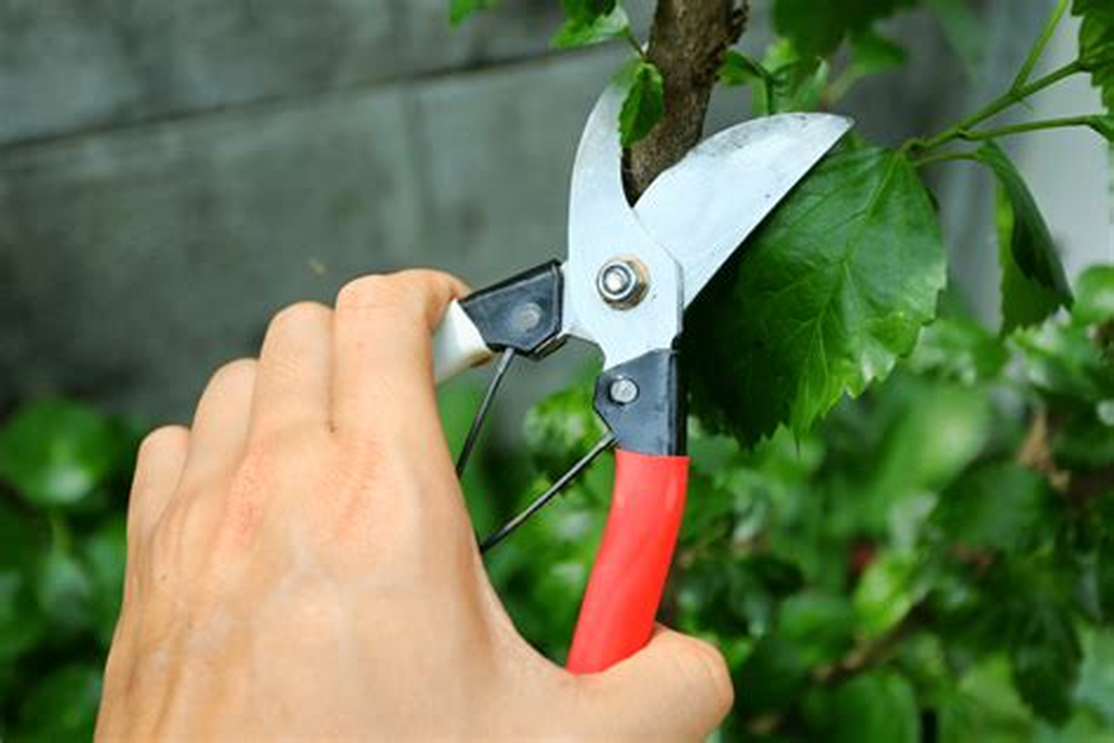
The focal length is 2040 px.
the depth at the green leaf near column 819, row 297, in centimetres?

approximately 52.4 centimetres

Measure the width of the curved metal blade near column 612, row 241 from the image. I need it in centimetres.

approximately 2.5 centimetres

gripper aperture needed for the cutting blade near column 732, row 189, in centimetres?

approximately 2.5 centimetres

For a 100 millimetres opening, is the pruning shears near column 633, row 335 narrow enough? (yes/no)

yes

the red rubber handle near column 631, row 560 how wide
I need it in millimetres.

approximately 18 millimetres

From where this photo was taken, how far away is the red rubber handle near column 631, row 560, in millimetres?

approximately 526 millimetres

